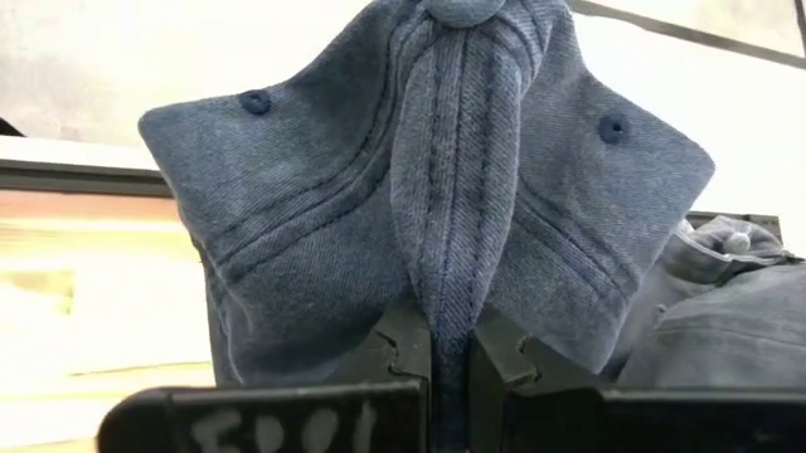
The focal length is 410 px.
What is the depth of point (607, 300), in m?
0.108
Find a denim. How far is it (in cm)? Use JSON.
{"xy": [441, 174], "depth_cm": 9.1}
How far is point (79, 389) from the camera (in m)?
0.328
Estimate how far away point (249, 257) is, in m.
0.103
